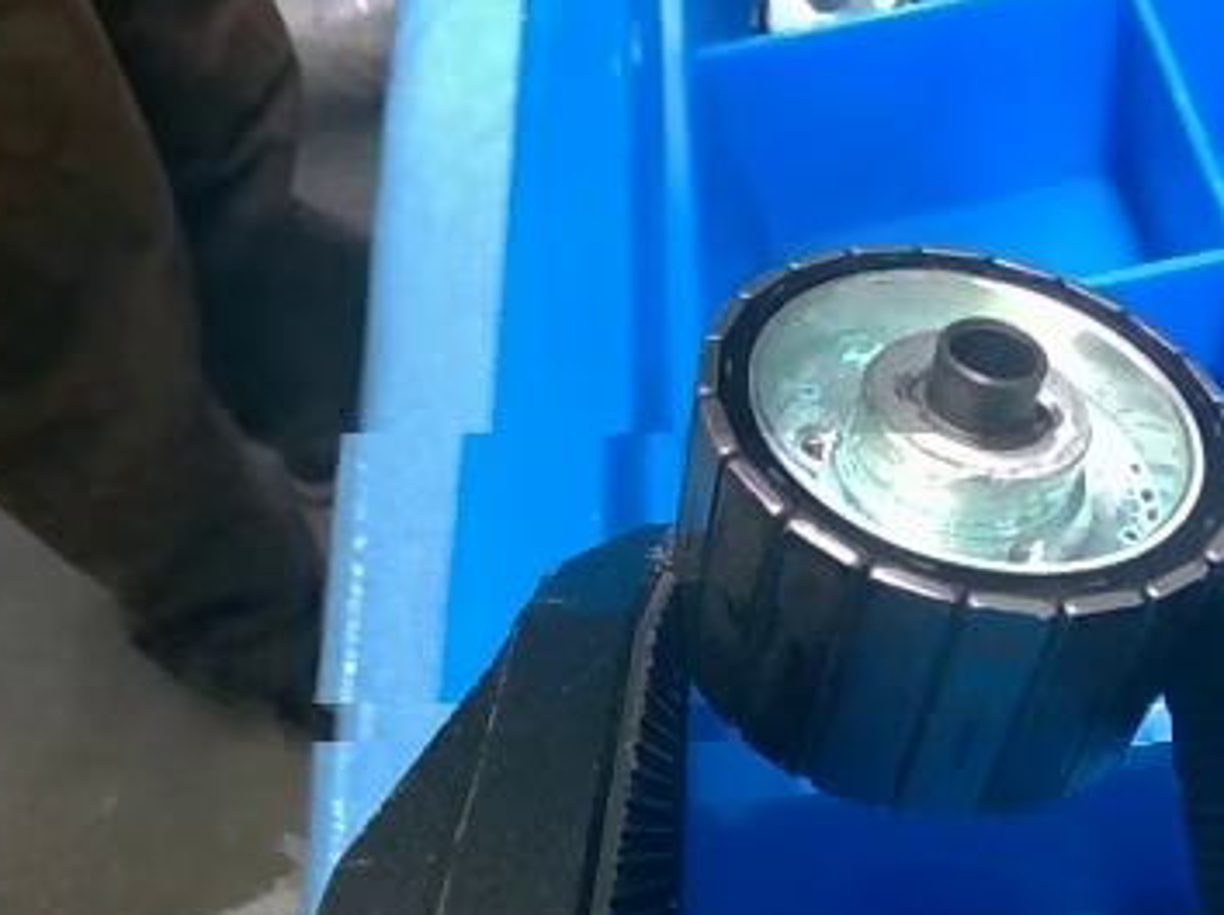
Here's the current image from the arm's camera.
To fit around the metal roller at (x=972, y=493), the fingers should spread 32 mm.
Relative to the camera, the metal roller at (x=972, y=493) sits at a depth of 82 mm.
